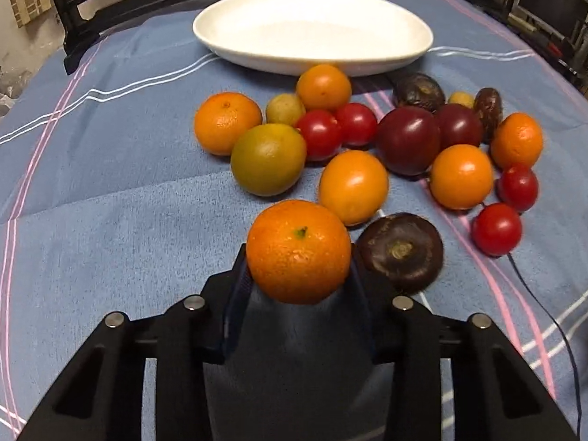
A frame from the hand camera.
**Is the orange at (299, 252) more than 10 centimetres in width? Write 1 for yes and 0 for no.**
0

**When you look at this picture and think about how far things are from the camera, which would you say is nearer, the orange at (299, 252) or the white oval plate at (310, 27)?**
Looks like the orange.

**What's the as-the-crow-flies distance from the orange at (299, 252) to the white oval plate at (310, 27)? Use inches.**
About 11.0 inches apart.

